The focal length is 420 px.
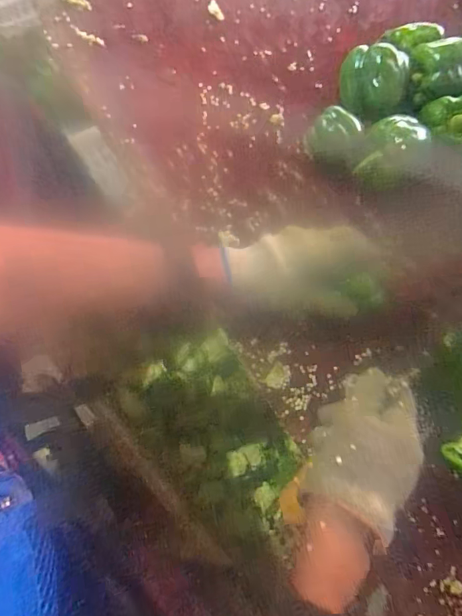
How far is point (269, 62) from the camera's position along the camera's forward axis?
0.50m

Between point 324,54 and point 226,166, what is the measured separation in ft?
0.63

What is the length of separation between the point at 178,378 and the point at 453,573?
15.50 inches

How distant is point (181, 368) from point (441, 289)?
357mm

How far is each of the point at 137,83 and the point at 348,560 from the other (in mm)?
513

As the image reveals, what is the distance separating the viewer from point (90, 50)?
48.3 centimetres

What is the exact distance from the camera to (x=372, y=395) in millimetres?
320

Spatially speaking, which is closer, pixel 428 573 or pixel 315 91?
pixel 428 573

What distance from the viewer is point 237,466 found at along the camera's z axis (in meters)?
0.62

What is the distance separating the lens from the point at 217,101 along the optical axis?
48.8 cm

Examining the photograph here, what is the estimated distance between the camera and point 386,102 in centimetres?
46.2

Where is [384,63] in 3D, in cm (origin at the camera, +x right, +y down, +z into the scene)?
(16.3, -26.1, 44.3)

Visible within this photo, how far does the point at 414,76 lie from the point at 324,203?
0.16 m

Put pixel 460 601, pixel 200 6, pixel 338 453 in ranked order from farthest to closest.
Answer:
1. pixel 200 6
2. pixel 460 601
3. pixel 338 453

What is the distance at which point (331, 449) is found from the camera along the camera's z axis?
0.982ft

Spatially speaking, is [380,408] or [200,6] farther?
[200,6]

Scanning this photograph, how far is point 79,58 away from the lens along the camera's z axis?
47.8 centimetres

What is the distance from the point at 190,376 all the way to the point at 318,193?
12.41 inches

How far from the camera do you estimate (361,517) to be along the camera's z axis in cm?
27.6

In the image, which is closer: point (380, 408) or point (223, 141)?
point (380, 408)

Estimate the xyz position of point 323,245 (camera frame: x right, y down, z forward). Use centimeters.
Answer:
(9.1, -6.2, 40.8)

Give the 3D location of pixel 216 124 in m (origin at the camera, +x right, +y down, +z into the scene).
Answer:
(-0.017, -0.214, 0.486)

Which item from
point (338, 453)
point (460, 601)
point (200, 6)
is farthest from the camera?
point (200, 6)
